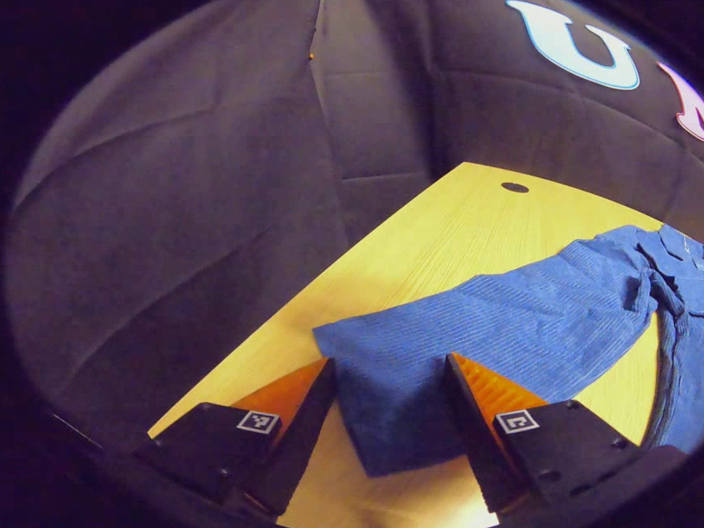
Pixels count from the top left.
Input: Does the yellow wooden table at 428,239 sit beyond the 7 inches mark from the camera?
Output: Yes
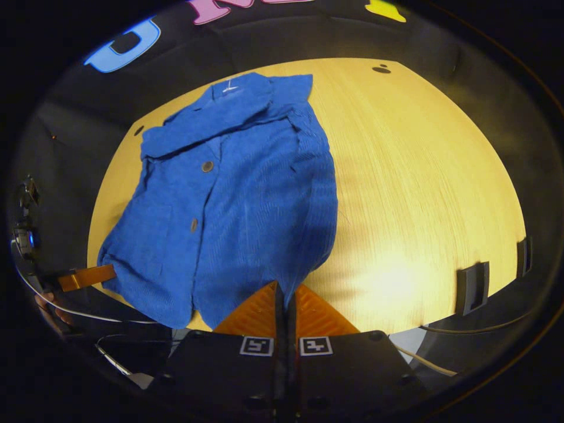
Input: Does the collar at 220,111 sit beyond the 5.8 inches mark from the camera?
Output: Yes
